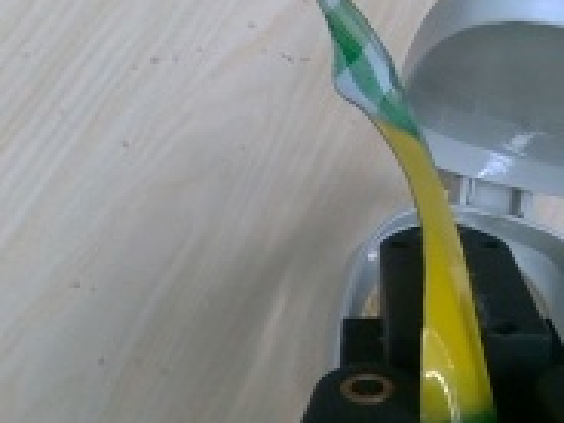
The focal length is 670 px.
Prompt: From where this photo was taken, how far away is the point at column 167, row 350?
A: 53.4 centimetres
B: 14.2 centimetres
C: 27.5 centimetres
D: 103.7 centimetres
Response: C

Prompt: I'd like to know which is nearer the camera: the point at column 133, row 44 or the point at column 522, row 44.
A: the point at column 133, row 44
B: the point at column 522, row 44
Response: B

Prompt: please estimate depth for the point at column 130, row 4
A: 129.8 centimetres
B: 50.1 centimetres
C: 31.2 centimetres
D: 80.7 centimetres
Response: C

Prompt: Find the distance between the point at column 298, row 213 and the camera.
A: 18.0 centimetres
B: 28.9 centimetres
C: 46.4 centimetres
Response: B

Prompt: what is distance between the point at column 167, row 350 and the point at column 237, row 418
A: 3.9 centimetres
B: 0.8 centimetres
C: 8.5 centimetres
D: 1.8 centimetres
Response: A

Prompt: Please give distance of the point at column 286, row 130 from the point at column 133, row 44.
A: 7.7 centimetres
B: 4.3 centimetres
Response: A

Prompt: What is the depth value of the point at column 286, row 130?
A: 29.8 centimetres
B: 15.1 centimetres
Response: A

